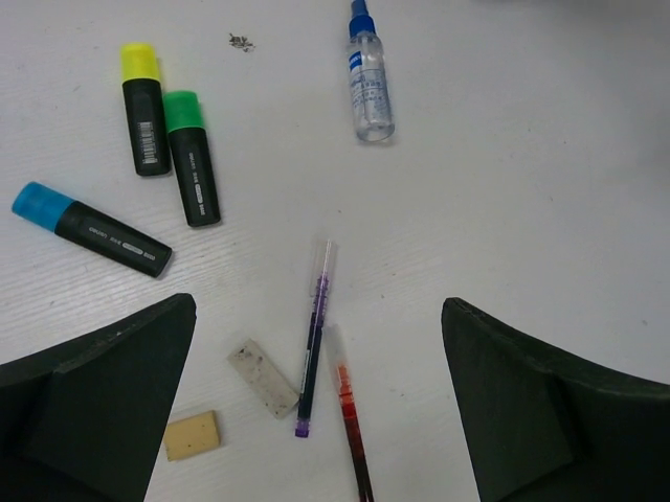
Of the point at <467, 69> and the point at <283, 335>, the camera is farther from the point at <467, 69>.
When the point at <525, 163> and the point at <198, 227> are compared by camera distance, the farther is the point at <525, 163>.
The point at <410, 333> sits 12.2 in from the camera.
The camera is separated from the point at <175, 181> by 12.1 in.
